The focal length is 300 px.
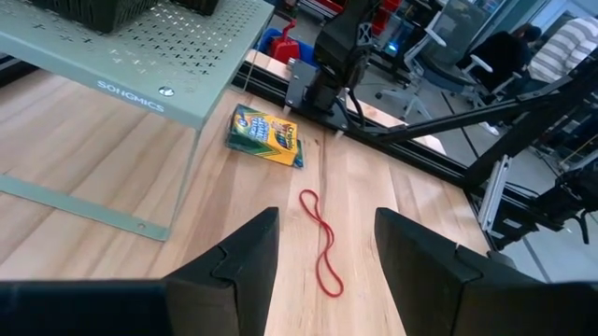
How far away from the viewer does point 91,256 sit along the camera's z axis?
25.1 centimetres

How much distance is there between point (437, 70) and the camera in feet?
9.278

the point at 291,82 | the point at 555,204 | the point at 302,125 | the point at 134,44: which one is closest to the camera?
the point at 134,44

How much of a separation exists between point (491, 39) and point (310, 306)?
12.217ft

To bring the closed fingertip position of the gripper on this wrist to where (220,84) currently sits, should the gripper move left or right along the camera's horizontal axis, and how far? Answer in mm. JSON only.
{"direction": "left", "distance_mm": 72}

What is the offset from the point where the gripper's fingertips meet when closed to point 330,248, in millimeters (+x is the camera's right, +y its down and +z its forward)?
(25, 76, 260)

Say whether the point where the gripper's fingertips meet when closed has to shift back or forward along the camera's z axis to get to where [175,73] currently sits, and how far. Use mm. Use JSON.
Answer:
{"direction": "forward", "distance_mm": 107}

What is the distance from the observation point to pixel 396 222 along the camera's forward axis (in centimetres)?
8.9

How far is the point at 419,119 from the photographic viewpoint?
3.049 m

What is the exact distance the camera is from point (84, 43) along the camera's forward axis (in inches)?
7.68

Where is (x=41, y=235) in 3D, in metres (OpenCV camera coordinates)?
(-0.213, 0.053, 0.246)

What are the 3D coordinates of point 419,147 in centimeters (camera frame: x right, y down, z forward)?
(25.2, -4.9, 64.7)

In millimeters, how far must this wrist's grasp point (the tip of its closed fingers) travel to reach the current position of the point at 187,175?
172

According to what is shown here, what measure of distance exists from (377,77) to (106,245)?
3.614 meters

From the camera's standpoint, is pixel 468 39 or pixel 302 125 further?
pixel 468 39

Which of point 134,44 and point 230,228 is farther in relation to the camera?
point 230,228

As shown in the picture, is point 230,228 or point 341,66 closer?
point 230,228

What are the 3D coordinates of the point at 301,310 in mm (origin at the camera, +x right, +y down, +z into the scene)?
(0, 138, 297)

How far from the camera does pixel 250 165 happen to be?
0.410 m

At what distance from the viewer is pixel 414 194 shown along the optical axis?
1.780 ft

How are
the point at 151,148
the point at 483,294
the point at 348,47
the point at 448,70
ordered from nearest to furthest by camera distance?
the point at 483,294 → the point at 151,148 → the point at 348,47 → the point at 448,70

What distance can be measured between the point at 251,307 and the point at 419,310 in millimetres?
41

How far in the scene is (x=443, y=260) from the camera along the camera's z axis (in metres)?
0.066

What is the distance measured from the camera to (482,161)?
23.79 inches

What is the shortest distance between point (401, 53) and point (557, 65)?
147.3cm

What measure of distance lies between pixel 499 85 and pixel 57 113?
3448mm

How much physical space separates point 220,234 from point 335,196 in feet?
0.614
